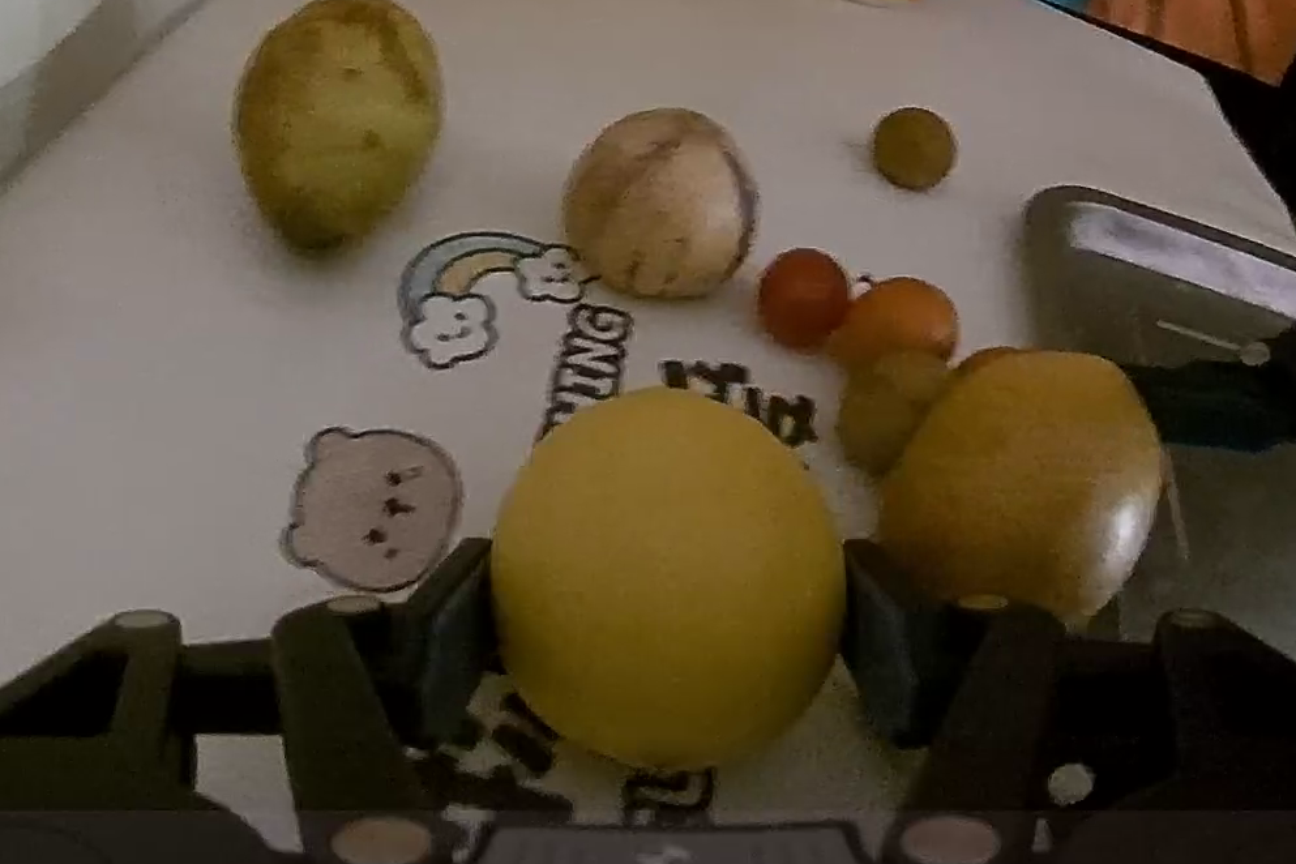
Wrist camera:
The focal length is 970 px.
For the round yellow fruit at pixel (668,578), the width is 5 centimetres.
Of the pair the round yellow fruit at pixel (668,578) and the brownish-yellow fruit at pixel (1023,491), the one farther out is the brownish-yellow fruit.
The actual distance between the round yellow fruit at pixel (668,578) and the brownish-yellow fruit at pixel (1023,491) is close to 7 centimetres.
